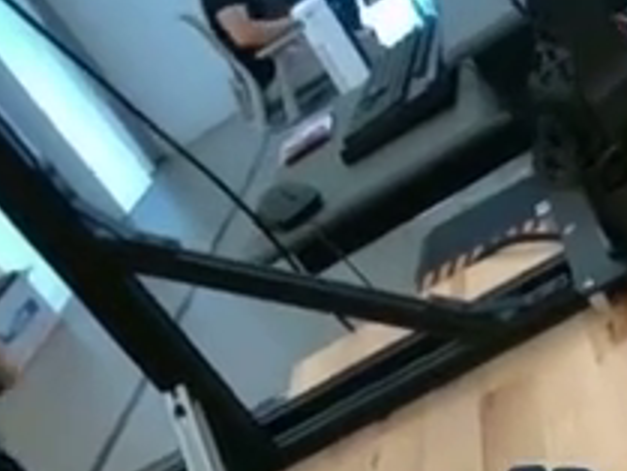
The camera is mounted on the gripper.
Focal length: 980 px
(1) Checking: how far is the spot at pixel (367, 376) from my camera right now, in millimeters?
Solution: I'd estimate 798 mm.
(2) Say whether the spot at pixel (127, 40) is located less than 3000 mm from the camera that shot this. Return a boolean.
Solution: False
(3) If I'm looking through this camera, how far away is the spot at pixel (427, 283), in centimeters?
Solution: 93.0 cm or so.
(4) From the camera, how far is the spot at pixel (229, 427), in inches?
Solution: 30.7 in.
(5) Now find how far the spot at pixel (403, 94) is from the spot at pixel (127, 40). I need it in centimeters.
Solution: Close to 432.5 cm.
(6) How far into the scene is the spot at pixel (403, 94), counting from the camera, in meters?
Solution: 1.218 m, roughly.
